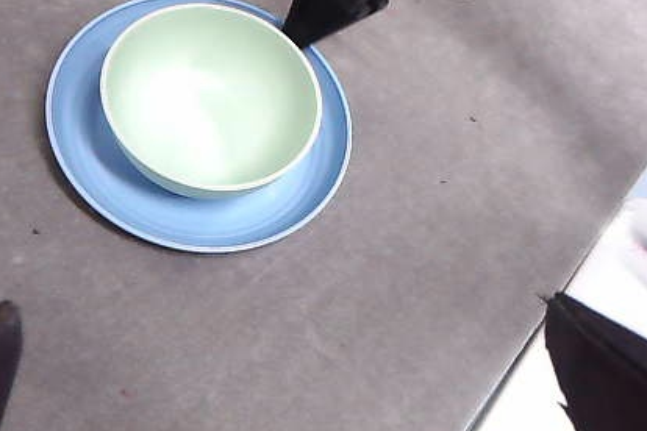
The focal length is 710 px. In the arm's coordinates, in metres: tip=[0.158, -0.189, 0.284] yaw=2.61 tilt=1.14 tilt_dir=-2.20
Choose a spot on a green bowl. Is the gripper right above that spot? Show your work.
Green bowl: at (210, 96)
Spot straight below the gripper: below the image
Gap right in the image: about -0.007 m
Gap up in the image: about 0.322 m
Image right, in the arm's axes = (cos(yaw), sin(yaw)) = (cos(2.61), sin(2.61)) = (-0.862, 0.507)
Image up, in the arm's axes = (-sin(yaw), cos(yaw)) = (-0.507, -0.862)
Move = gap right * image right + gap up * image up = -0.007 * (-0.862, 0.507) + 0.322 * (-0.507, -0.862) = (-0.157, -0.281) m
Target = tip + move = (0.158, -0.189) + (-0.157, -0.281) = (0.001, -0.470) m
Distance to move = sqrt((-0.157)^2 + (-0.281)^2) = 0.322 m
Lined up (within 0.02 m)? 0.322 >= 0.02, so no
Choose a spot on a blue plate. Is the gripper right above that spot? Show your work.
Blue plate: at (207, 225)
Spot straight below the gripper: below the image
Gap right in the image: about 0.000 m
Gap up in the image: about 0.210 m
Image right, in the arm's axes = (cos(yaw), sin(yaw)) = (cos(2.61), sin(2.61)) = (-0.862, 0.507)
Image up, in the arm's axes = (-sin(yaw), cos(yaw)) = (-0.507, -0.862)
Move = gap right * image right + gap up * image up = 0.000 * (-0.862, 0.507) + 0.210 * (-0.507, -0.862) = (-0.106, -0.181) m
Target = tip + move = (0.158, -0.189) + (-0.106, -0.181) = (0.052, -0.370) m
Distance to move = sqrt((-0.106)^2 + (-0.181)^2) = 0.210 m
Lined up (within 0.02 m)? 0.210 >= 0.02, so no
